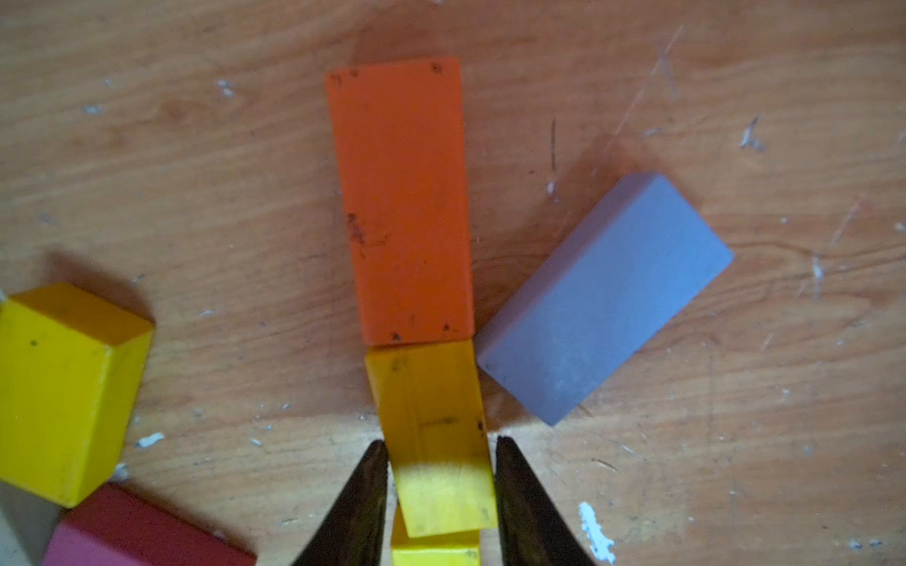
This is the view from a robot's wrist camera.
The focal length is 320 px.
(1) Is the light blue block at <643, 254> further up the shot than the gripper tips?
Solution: Yes.
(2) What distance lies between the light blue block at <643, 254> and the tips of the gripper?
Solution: Around 75 mm.
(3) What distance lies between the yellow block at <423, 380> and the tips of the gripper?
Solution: Around 27 mm.
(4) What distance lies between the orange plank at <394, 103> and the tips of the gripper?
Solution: Around 90 mm.
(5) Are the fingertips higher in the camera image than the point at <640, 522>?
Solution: Yes.
